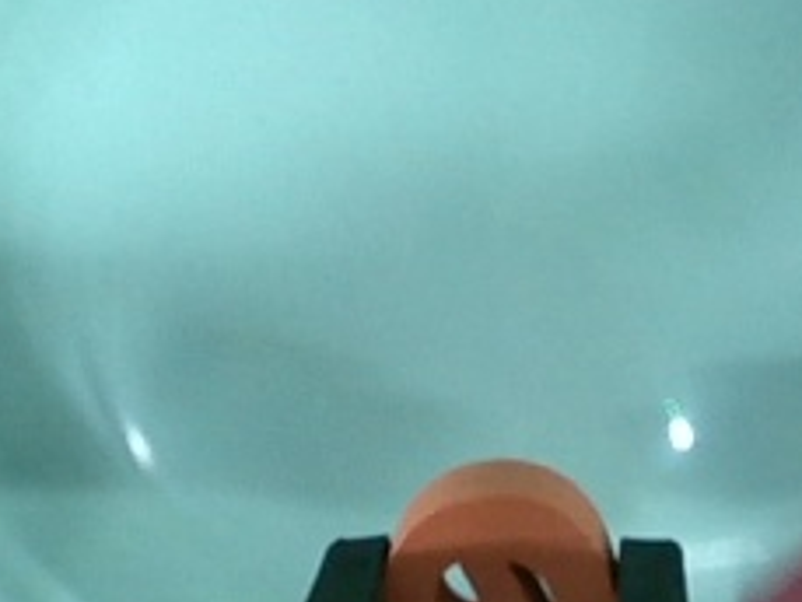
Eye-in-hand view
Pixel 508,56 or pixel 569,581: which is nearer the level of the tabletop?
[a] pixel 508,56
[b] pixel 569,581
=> [a]
